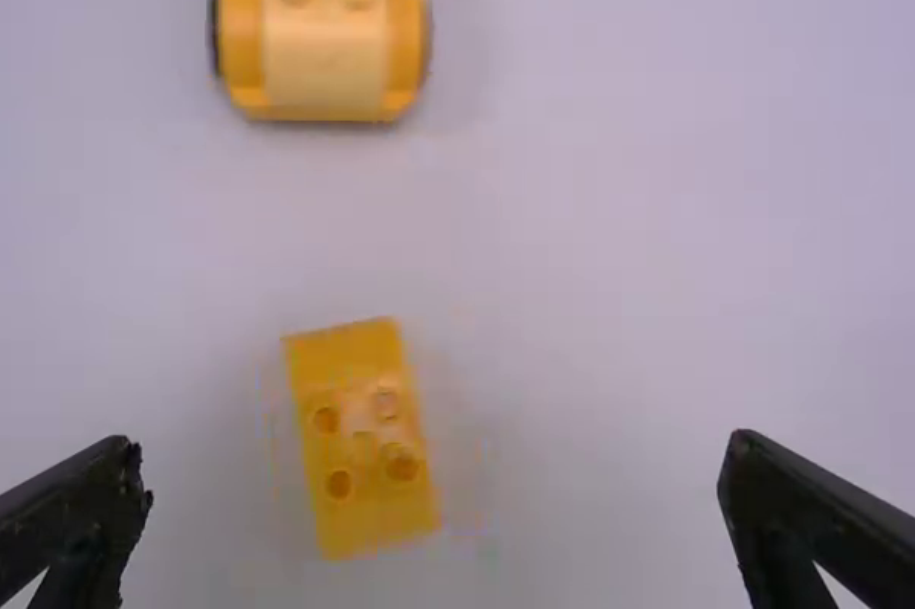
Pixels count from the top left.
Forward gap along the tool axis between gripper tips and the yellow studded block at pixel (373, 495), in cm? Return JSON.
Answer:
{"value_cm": 3.9}
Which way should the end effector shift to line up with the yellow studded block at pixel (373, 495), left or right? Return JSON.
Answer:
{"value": "left"}
